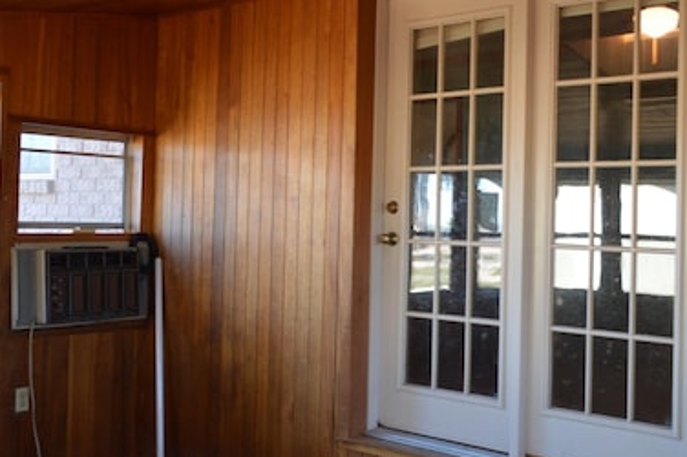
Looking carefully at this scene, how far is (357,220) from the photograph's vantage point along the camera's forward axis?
4.39m

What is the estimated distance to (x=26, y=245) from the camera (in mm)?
4784

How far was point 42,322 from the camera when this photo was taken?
4.80 meters

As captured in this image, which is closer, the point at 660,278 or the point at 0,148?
the point at 660,278

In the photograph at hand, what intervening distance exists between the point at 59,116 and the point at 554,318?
268cm

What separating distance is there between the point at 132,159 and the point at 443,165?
6.38ft

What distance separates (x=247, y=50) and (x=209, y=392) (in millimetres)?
1790

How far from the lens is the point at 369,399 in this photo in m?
4.49

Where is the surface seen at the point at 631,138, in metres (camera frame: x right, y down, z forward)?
(1.12, -0.35, 3.76)

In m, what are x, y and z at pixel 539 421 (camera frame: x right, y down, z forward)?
(0.80, 0.79, 3.99)

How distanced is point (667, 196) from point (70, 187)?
3.04 meters

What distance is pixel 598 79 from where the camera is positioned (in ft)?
12.6

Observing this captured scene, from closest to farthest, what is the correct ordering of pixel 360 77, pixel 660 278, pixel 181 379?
1. pixel 660 278
2. pixel 360 77
3. pixel 181 379

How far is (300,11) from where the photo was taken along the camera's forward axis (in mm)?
4641

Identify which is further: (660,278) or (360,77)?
(360,77)

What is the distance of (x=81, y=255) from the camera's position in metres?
4.97

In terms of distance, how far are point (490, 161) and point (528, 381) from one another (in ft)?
3.06

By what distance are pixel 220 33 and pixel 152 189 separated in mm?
978

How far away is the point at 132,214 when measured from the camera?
5.34m

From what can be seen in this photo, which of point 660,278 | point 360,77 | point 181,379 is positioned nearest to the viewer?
point 660,278

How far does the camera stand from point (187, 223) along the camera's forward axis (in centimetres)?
518

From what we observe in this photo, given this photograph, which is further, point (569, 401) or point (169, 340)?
point (169, 340)

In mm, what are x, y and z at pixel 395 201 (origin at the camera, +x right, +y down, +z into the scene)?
(241, -124, 4458)
